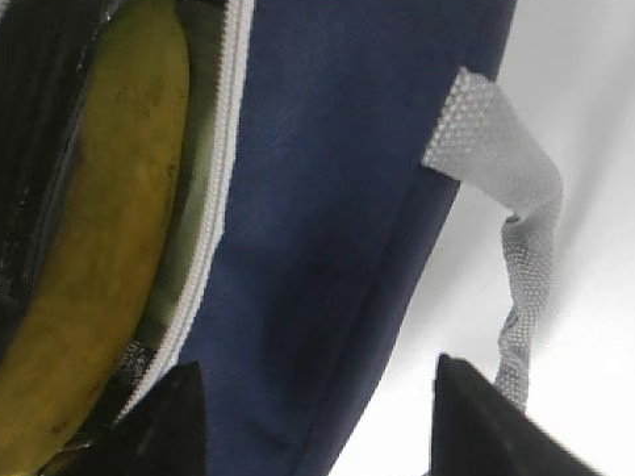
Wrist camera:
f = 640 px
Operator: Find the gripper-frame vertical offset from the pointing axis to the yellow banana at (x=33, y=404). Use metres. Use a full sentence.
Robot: In the gripper frame, the vertical correction needed to align with the yellow banana at (x=33, y=404) is 0.061 m down.
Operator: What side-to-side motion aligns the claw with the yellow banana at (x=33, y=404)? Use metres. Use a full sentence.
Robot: The off-center distance of the yellow banana at (x=33, y=404) from the gripper centerline is 0.096 m left.
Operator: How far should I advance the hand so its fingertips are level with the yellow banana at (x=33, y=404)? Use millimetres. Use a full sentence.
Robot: The gripper's remaining advance to be level with the yellow banana at (x=33, y=404) is 88 mm.
